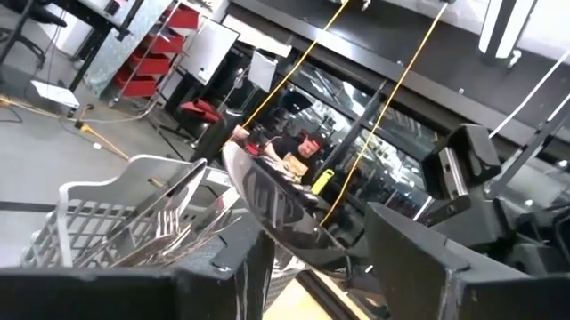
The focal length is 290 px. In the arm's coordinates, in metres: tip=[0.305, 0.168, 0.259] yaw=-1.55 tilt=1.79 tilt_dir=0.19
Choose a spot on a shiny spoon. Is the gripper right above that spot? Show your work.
Shiny spoon: at (271, 204)
Where the gripper would land: (307, 221)
Error right in the picture ≈ -0.016 m
Error up in the picture ≈ -0.019 m (measured parallel to the ground, though from here the point appears above the landing spot)
Picture right, in the arm's axes = (cos(yaw), sin(yaw)) = (cos(-1.55), sin(-1.55)) = (0.021, -1.000)
Picture up, in the arm's axes = (-sin(yaw), cos(yaw)) = (1.000, 0.021)
Move = error right × picture right + error up × picture up = -0.016 × (0.021, -1.000) + (-0.019) × (1.000, 0.021) = (-0.019, 0.016) m
Goal = tip + move = (0.305, 0.168) + (-0.019, 0.016) = (0.286, 0.184) m
Distance to move = √((-0.019)² + 0.016²) = 0.025 m
Lined up (within 0.02 m)? 0.025 ≥ 0.02, so no
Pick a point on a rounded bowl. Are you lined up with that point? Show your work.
Rounded bowl: at (258, 192)
Where the gripper would land: (307, 221)
Error right in the picture ≈ -0.021 m
Error up in the picture ≈ -0.021 m (measured parallel to the ground, though from here the point appears above the landing spot)
Picture right, in the arm's axes = (cos(yaw), sin(yaw)) = (cos(-1.55), sin(-1.55)) = (0.021, -1.000)
Picture up, in the arm's axes = (-sin(yaw), cos(yaw)) = (1.000, 0.021)
Move = error right × picture right + error up × picture up = -0.021 × (0.021, -1.000) + (-0.021) × (1.000, 0.021) = (-0.021, 0.021) m
Goal = tip + move = (0.305, 0.168) + (-0.021, 0.021) = (0.284, 0.189) m
Distance to move = √((-0.021)² + 0.021²) = 0.030 m
Lined up (within 0.02 m)? 0.030 ≥ 0.02, so no
